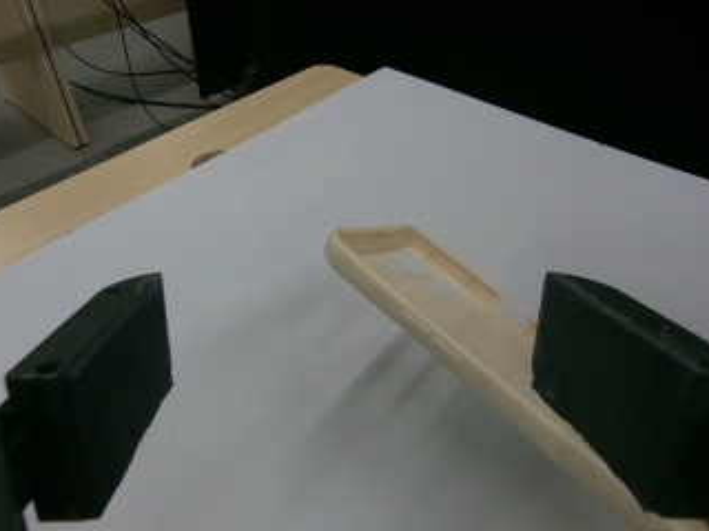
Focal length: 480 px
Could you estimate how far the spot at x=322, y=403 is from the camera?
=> Roughly 25.9 cm
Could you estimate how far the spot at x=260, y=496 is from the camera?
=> Roughly 22.2 cm
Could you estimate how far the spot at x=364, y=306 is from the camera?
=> Roughly 31.0 cm
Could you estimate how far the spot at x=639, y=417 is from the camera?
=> Roughly 7.7 cm
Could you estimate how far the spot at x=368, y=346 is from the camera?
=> Roughly 28.8 cm
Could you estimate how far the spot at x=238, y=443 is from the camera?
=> Roughly 23.9 cm
